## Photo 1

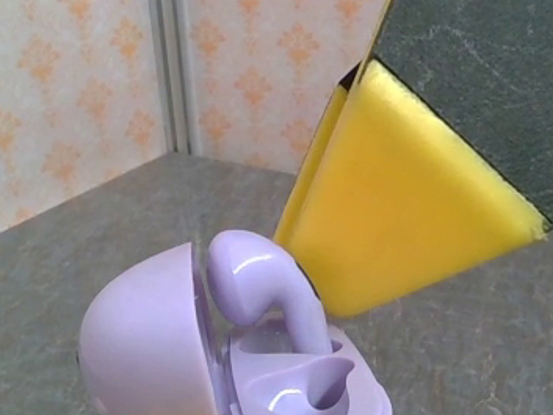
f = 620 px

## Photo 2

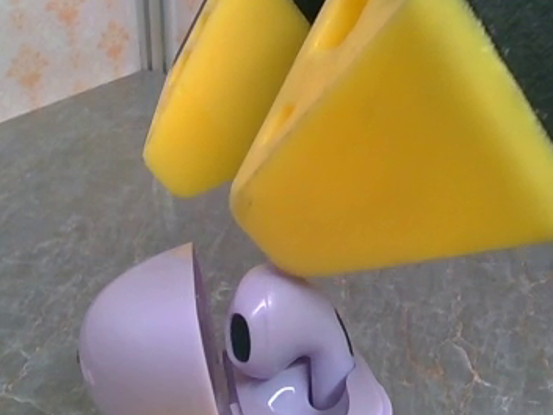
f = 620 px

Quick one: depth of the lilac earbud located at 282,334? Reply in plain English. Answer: The depth is 0.077 m.
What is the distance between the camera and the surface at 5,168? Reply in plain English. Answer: About 0.604 m from the camera.
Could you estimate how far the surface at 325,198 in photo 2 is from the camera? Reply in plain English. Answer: About 0.073 m from the camera.
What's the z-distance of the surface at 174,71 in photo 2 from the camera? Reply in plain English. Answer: Close to 0.161 m.
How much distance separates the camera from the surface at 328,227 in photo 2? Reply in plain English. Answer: Maybe 0.076 m.
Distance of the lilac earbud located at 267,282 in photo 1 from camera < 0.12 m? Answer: yes
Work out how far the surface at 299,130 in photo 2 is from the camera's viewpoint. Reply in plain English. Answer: Approximately 0.069 m.
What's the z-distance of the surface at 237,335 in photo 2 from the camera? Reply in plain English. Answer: I'd say 0.081 m.
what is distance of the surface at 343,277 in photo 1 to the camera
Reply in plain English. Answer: Looks like 0.099 m.
